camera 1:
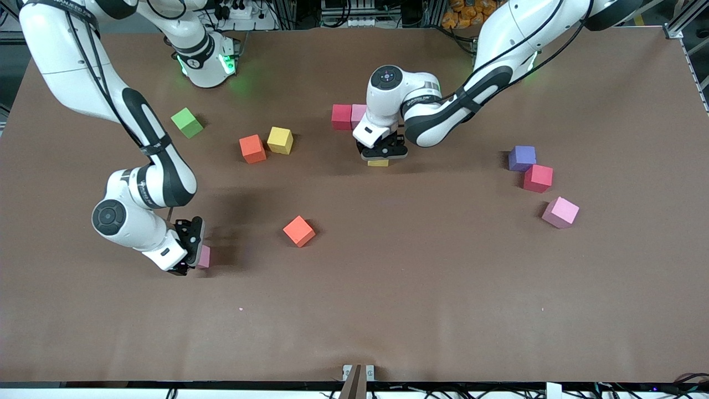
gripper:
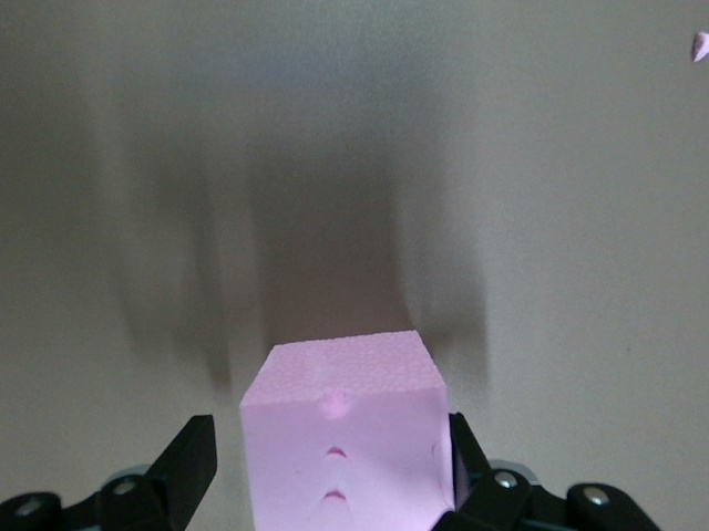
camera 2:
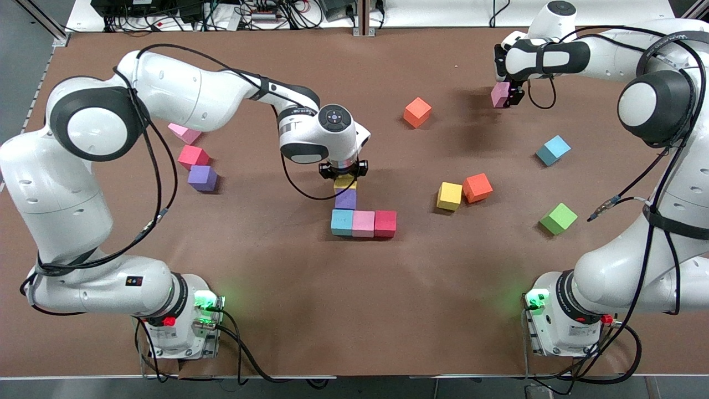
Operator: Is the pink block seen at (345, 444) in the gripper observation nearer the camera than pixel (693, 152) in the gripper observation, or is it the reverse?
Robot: pink block seen at (345, 444) in the gripper observation
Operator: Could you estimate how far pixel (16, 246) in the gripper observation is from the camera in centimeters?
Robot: 17.6
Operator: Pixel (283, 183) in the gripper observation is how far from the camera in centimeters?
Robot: 17.4
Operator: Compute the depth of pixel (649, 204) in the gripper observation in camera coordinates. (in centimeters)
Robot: 17.4
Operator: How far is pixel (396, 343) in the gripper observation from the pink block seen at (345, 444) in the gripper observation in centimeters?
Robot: 4.8
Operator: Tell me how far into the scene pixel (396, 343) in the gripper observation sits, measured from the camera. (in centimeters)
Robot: 16.1
